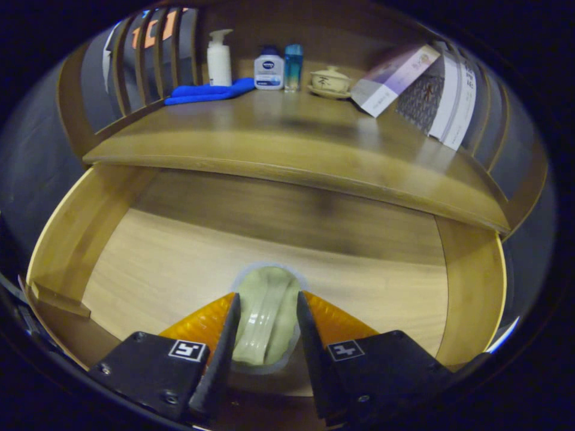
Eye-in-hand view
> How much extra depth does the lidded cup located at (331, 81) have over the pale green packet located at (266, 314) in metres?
0.127
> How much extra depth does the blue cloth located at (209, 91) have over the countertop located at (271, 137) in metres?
0.091
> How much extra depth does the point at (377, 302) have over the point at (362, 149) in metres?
0.026
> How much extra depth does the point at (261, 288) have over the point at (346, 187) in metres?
0.027
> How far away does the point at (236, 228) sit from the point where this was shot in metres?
0.219
